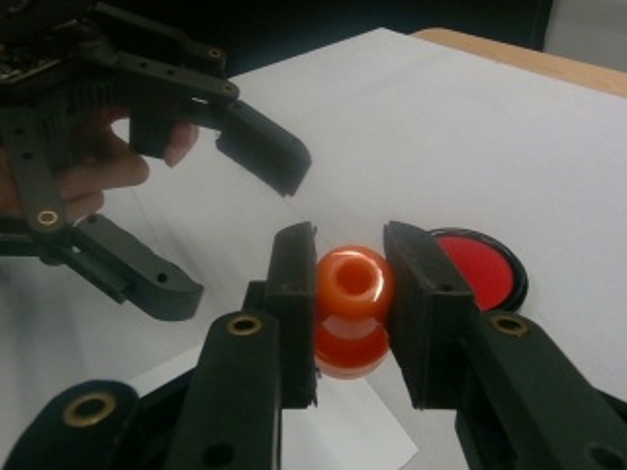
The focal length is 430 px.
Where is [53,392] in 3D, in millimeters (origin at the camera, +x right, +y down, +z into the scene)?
(-130, 79, 212)

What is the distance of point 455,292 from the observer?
6.9 cm

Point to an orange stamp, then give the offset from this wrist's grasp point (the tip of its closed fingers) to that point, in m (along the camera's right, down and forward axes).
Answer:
[349,304], offset (-0.001, 0.007, -0.027)

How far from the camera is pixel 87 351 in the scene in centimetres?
22.9

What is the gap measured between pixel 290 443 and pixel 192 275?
0.410 ft

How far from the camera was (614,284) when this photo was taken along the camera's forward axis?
21.9 cm

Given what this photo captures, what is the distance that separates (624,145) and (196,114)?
0.309 meters

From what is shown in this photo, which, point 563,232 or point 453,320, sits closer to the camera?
point 453,320

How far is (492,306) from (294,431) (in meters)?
0.109

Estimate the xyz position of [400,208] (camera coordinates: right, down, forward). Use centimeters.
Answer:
(5.9, -1.8, 28.9)

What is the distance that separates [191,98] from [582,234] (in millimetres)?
229

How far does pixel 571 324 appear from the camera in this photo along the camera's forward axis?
0.205 meters

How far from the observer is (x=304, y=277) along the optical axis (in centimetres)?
7.2

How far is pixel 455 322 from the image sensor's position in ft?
0.228

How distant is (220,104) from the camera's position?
168 mm

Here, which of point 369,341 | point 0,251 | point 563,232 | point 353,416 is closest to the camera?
point 369,341

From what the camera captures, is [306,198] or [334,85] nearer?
[306,198]

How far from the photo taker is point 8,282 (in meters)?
0.280
